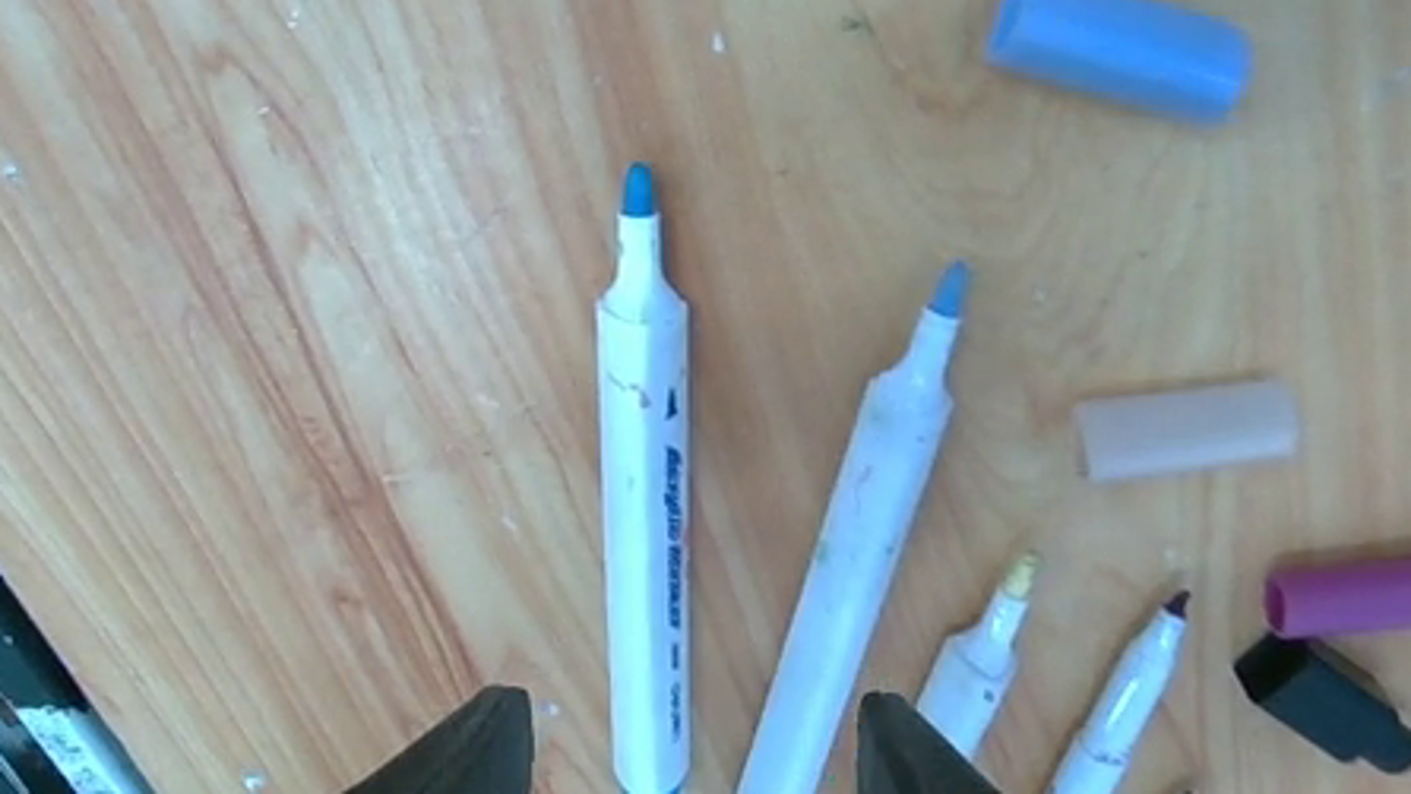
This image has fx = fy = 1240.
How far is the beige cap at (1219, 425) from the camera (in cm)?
17.6
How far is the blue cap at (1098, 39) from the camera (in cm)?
15.5
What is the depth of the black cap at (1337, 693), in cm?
19.5
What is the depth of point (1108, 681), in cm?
20.8
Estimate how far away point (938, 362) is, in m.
0.174
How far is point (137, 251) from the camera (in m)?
0.173
